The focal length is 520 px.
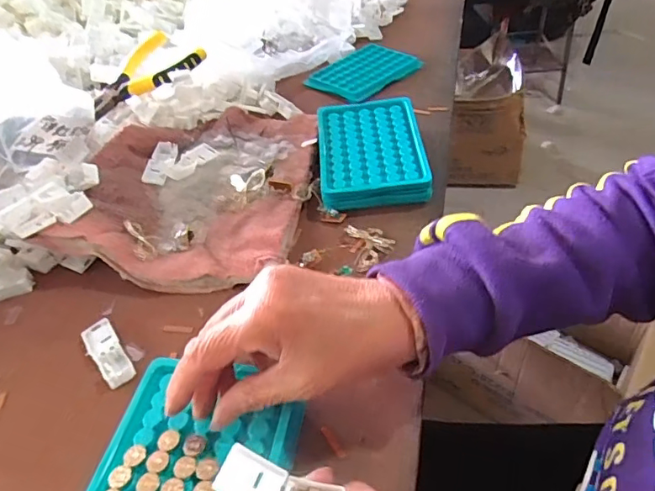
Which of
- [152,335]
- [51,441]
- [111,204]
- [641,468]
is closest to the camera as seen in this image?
[641,468]

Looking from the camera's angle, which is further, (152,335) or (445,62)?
(445,62)

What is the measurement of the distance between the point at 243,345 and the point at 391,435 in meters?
0.116

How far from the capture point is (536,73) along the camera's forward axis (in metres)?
1.925

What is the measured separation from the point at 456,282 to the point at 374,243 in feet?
0.467

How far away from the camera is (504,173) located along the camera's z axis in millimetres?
1513

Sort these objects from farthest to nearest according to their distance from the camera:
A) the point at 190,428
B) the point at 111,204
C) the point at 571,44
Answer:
the point at 571,44 → the point at 111,204 → the point at 190,428

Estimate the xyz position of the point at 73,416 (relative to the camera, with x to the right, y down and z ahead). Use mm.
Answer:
(-161, 108, 349)

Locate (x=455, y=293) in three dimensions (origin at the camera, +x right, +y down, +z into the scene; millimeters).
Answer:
(69, 25, 276)

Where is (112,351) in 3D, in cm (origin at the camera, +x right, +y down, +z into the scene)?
(-14.7, 7.2, 37.2)

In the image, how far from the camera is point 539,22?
1.918 meters

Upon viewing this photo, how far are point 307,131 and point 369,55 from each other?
0.620 ft

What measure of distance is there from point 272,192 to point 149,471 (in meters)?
0.254

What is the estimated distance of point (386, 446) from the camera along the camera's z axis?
30.9 cm

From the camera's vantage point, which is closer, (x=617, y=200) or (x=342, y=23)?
(x=617, y=200)

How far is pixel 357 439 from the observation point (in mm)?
313

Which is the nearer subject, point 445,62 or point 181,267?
point 181,267

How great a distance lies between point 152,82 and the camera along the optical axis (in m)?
0.533

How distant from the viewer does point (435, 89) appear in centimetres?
59.3

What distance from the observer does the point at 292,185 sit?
18.55 inches

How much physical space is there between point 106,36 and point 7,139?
36.8 cm

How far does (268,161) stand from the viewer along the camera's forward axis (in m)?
0.511

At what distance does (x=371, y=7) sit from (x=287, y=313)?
0.641 metres
